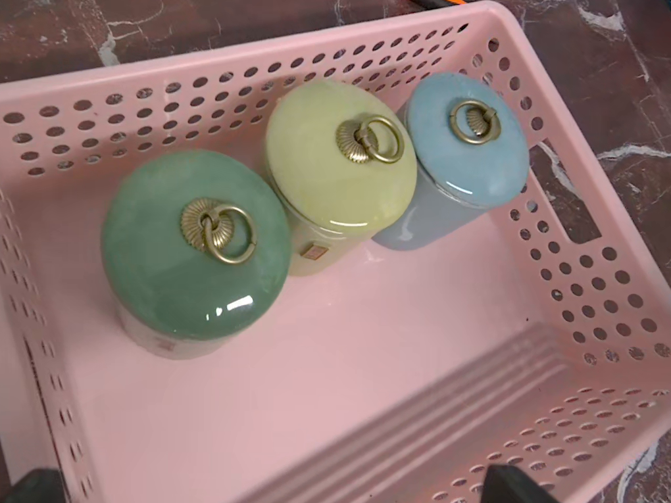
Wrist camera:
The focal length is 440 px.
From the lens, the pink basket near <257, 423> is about 25 cm away.
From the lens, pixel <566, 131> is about 30 cm away.
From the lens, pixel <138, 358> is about 23 cm away.
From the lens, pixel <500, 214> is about 36 cm away.
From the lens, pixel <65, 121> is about 19 cm away.
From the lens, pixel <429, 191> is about 25 cm away.
